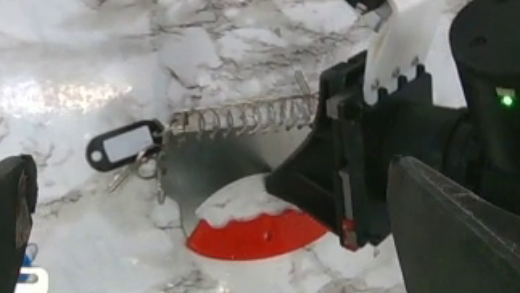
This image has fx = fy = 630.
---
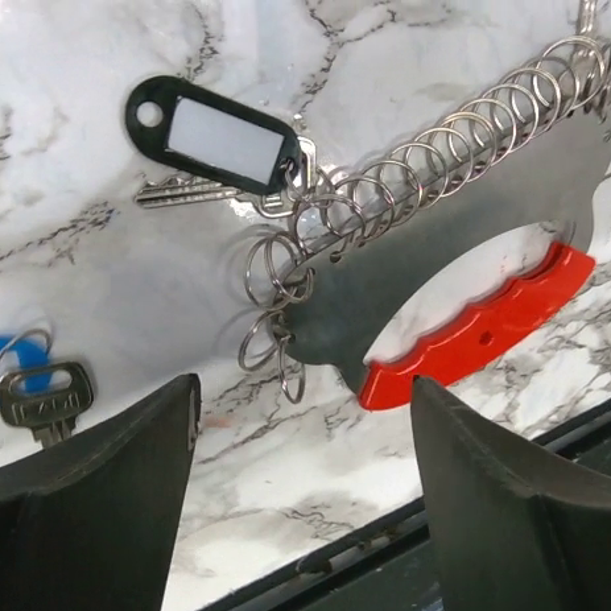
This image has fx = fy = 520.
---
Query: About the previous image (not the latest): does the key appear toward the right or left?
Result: left
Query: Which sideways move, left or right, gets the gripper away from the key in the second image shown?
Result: right
